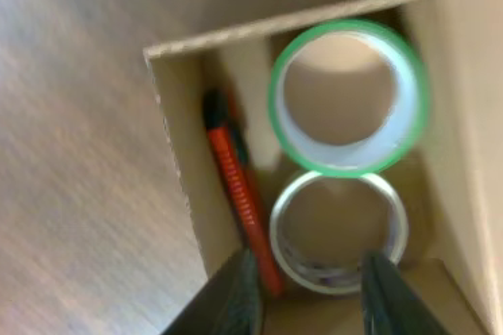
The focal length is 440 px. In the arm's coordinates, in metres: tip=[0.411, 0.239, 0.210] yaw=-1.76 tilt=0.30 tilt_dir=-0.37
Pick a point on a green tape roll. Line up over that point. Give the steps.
Green tape roll: pixel (347, 100)
Going straight down, the gripper lands at: (295, 119)
Offset right in the picture: about 0.036 m
Offset up in the picture: about 0.012 m
Picture right, in the arm's axes = (cos(yaw), sin(yaw)) = (cos(-1.76), sin(-1.76)) = (-0.188, -0.982)
Picture up, in the arm's axes = (-sin(yaw), cos(yaw)) = (0.982, -0.188)
Move = offset right * picture right + offset up * picture up = 0.036 * (-0.188, -0.982) + 0.012 * (0.982, -0.188) = (0.005, -0.038) m
Goal = tip + move = (0.411, 0.239) + (0.005, -0.038) = (0.416, 0.201) m
Length of the move = sqrt(0.005^2 + (-0.038)^2) = 0.038 m
Lined up before the move (within 0.02 m)? 0.038 >= 0.02, so no
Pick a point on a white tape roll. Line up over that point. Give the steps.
White tape roll: pixel (336, 233)
Going straight down, the gripper lands at: (295, 119)
Offset right in the picture: about 0.030 m
Offset up in the picture: about -0.085 m
Picture right, in the arm's axes = (cos(yaw), sin(yaw)) = (cos(-1.76), sin(-1.76)) = (-0.188, -0.982)
Picture up, in the arm's axes = (-sin(yaw), cos(yaw)) = (0.982, -0.188)
Move = offset right * picture right + offset up * picture up = 0.030 * (-0.188, -0.982) + (-0.085) * (0.982, -0.188) = (-0.089, -0.013) m
Goal = tip + move = (0.411, 0.239) + (-0.089, -0.013) = (0.322, 0.226) m
Length of the move = sqrt((-0.089)^2 + (-0.013)^2) = 0.090 m
Lined up before the move (within 0.02 m)? 0.090 >= 0.02, so no
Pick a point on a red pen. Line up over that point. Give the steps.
Red pen: pixel (236, 185)
Going straight down, the gripper lands at: (295, 119)
Offset right in the picture: about -0.038 m
Offset up in the picture: about -0.041 m
Picture right, in the arm's axes = (cos(yaw), sin(yaw)) = (cos(-1.76), sin(-1.76)) = (-0.188, -0.982)
Picture up, in the arm's axes = (-sin(yaw), cos(yaw)) = (0.982, -0.188)
Move = offset right * picture right + offset up * picture up = -0.038 * (-0.188, -0.982) + (-0.041) * (0.982, -0.188) = (-0.033, 0.045) m
Goal = tip + move = (0.411, 0.239) + (-0.033, 0.045) = (0.378, 0.284) m
Length of the move = sqrt((-0.033)^2 + 0.045^2) = 0.056 m
Lined up before the move (within 0.02 m)? 0.056 >= 0.02, so no
